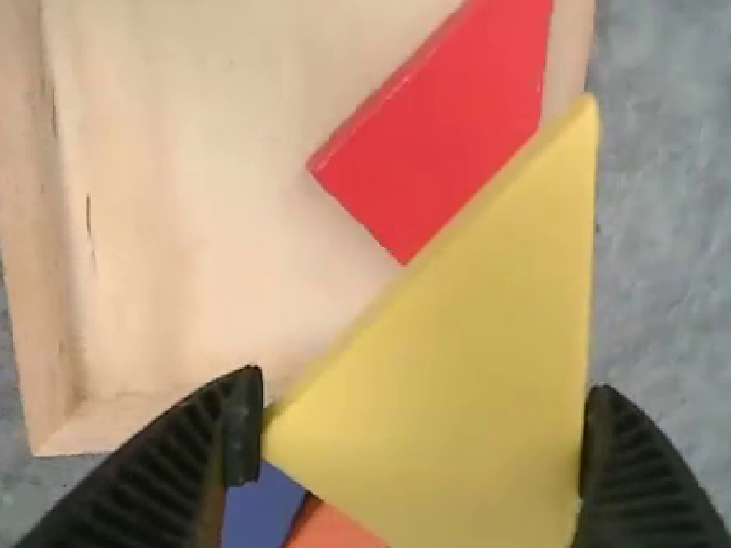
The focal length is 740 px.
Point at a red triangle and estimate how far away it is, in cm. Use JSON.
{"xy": [453, 129], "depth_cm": 16.4}
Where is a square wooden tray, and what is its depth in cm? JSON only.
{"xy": [165, 178], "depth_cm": 15.9}
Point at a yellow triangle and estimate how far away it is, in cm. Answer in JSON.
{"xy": [461, 427], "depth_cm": 11.2}
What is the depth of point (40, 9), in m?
0.141
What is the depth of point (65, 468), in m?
0.178
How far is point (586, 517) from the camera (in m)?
0.092
